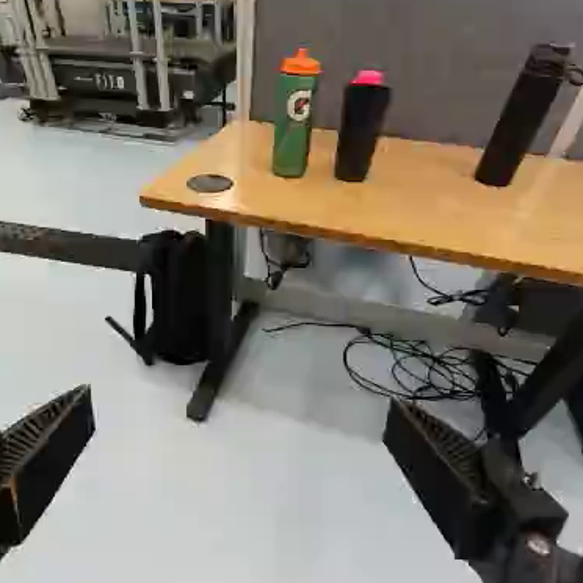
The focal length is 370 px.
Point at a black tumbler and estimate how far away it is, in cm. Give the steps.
Pixel: (359, 133)
Opposite edges: (341, 123), (381, 128)
Size in pixels = √((381 − 341)² + (128 − 123)²) = 40 px
True size ≈ 7.7 cm
Distance = focal length × true size ÷ size in pixels = 370 × 7.7 ÷ 40 = 71.2 cm
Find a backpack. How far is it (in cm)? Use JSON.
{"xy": [181, 300], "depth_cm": 119.2}
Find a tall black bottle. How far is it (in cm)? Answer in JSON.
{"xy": [519, 118], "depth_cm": 70.5}
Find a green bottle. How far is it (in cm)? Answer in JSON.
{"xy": [293, 123], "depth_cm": 71.3}
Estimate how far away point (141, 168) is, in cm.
272.7
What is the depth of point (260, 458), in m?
1.056
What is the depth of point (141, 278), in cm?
120.7
